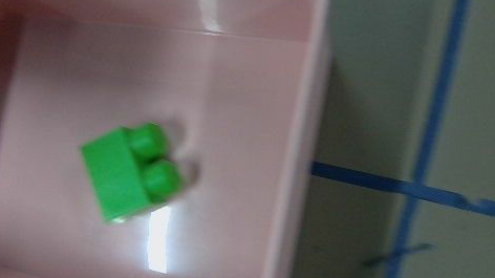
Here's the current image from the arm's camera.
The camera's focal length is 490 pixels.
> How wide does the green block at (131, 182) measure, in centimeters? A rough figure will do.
I'd put it at 5 centimeters.
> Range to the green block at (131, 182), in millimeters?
The green block at (131, 182) sits about 350 millimeters away.
